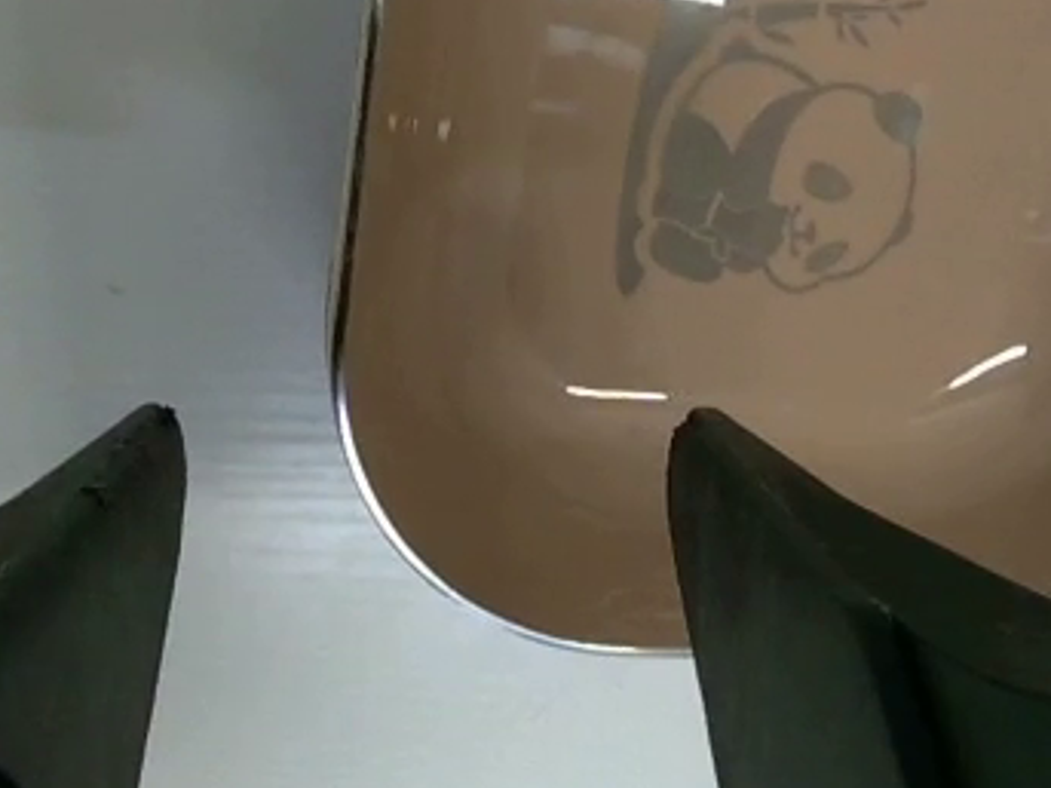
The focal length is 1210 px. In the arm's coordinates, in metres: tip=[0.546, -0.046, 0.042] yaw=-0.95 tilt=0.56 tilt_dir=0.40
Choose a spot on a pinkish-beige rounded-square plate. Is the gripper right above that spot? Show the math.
Pinkish-beige rounded-square plate: pixel (856, 124)
Where the gripper would land: (394, 327)
Error right in the image ≈ 0.075 m
Error up in the image ≈ 0.028 m
Image right, in the arm's axes = (cos(yaw), sin(yaw)) = (cos(-0.95), sin(-0.95)) = (0.582, -0.813)
Image up, in the arm's axes = (-sin(yaw), cos(yaw)) = (0.813, 0.582)
Move = error right · image right + error up · image up = 0.075 · (0.582, -0.813) + 0.028 · (0.813, 0.582) = (0.066, -0.045) m
Target = tip + move = (0.546, -0.046) + (0.066, -0.045) = (0.612, -0.091) m
Length of the move = √(0.066² + (-0.045)²) = 0.080 m
Lined up (within 0.02 m)? 0.080 ≥ 0.02, so no
